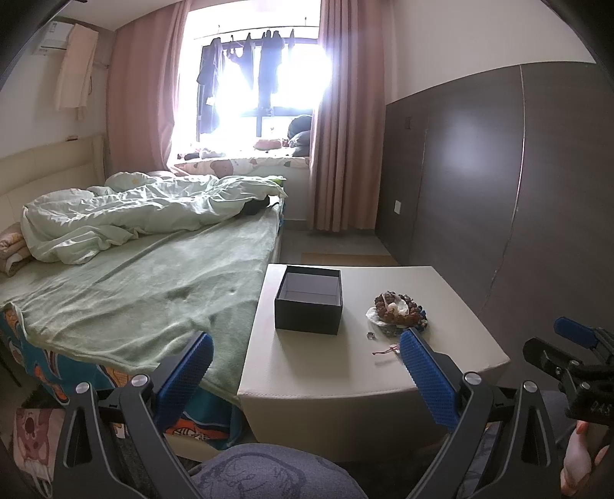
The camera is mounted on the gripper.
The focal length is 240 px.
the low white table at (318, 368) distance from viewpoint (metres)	0.309
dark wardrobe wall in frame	1.
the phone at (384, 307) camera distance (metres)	Not in this picture.
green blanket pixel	(127, 291)
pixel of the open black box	(307, 298)
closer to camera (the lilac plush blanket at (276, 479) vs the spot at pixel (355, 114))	Can't see any lilac plush blanket.
